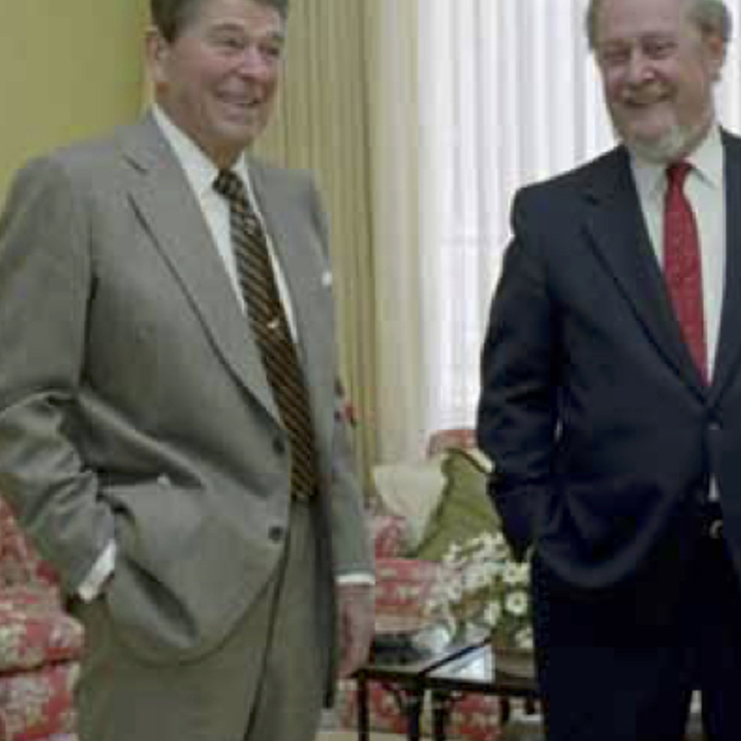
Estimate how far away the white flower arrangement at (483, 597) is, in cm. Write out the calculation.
Endpoints: (495, 531), (496, 646)
Physical size ≈ 28.6 cm
Size in pixels = √((496 − 495)² + (646 − 531)²) = 115 px
Focal length ≈ 2170 px
Distance = focal length × physical size ÷ size in pixels = 2170 × 28.6 ÷ 115 = 539.7 cm
